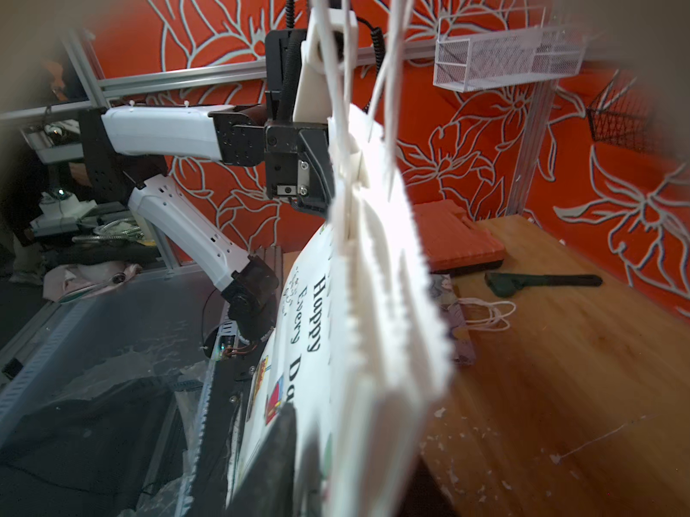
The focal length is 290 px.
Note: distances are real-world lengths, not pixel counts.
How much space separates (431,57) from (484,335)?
1.903 feet

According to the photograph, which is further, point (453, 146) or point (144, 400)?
point (453, 146)

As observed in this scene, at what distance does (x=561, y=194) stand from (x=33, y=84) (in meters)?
1.289

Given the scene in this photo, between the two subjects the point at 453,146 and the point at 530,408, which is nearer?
the point at 530,408

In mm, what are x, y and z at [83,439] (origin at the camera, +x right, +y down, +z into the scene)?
(-404, 260, 436)

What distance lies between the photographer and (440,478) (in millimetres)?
369

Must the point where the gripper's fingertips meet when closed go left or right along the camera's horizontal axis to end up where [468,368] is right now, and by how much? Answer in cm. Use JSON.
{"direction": "right", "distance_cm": 20.4}

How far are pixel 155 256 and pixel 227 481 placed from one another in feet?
2.040

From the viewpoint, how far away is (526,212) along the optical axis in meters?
0.901

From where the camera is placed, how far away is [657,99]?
53.1cm

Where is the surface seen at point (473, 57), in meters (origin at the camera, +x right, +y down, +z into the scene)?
(0.244, -0.360, 0.554)

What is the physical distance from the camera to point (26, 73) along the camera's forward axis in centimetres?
60.1

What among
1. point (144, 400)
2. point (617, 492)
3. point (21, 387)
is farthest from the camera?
point (21, 387)

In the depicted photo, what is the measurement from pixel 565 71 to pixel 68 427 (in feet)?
3.609

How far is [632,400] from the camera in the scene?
16.90 inches

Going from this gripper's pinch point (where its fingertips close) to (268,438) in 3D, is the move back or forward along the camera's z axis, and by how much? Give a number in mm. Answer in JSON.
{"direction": "back", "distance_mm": 20}

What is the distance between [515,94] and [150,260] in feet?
3.499

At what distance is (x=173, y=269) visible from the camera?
0.774 metres

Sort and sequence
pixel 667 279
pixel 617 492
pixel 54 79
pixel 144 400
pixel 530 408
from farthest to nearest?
pixel 54 79 > pixel 667 279 > pixel 144 400 > pixel 530 408 > pixel 617 492

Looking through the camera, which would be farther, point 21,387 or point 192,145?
point 21,387

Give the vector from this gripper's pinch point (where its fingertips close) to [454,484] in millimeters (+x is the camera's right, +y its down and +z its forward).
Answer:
(136, 208, 268)

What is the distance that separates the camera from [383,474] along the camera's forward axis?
0.060m

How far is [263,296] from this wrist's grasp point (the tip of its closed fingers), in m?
0.417

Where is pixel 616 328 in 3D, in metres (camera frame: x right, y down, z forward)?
(0.479, 0.114, 0.531)

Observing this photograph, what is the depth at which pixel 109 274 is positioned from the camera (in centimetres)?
74.3

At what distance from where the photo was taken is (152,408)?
46.9cm

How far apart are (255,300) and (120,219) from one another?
804 mm
